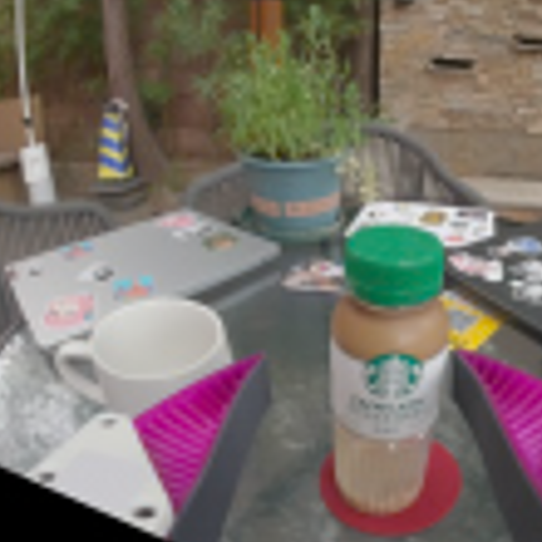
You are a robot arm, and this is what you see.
Query: Find the real distance, not the image one, between the spot at x=514, y=194 and the spot at x=509, y=115. Tell me briefly.
Result: Straight line: 5.6 ft.
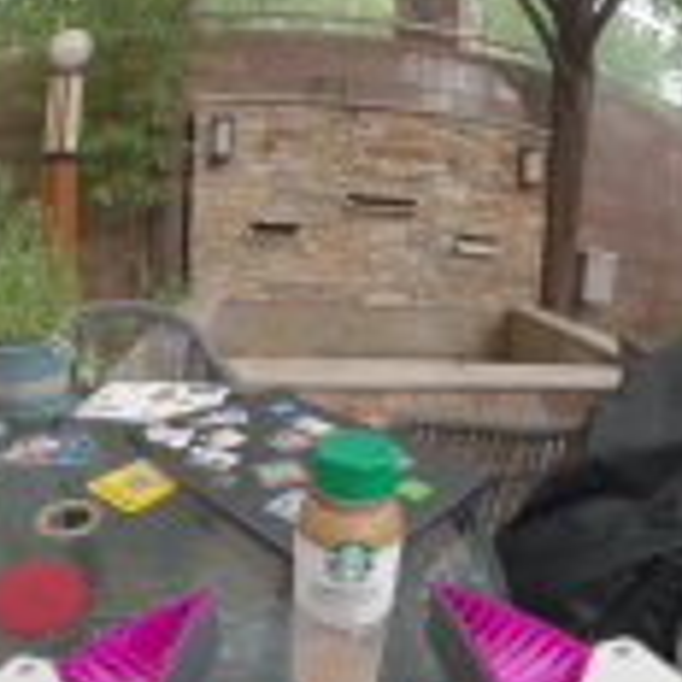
Query: Find the real distance, not the image one, between the spot at x=243, y=196 and the spot at x=255, y=314. Tell me briefly.
Result: Straight line: 2.6 ft.
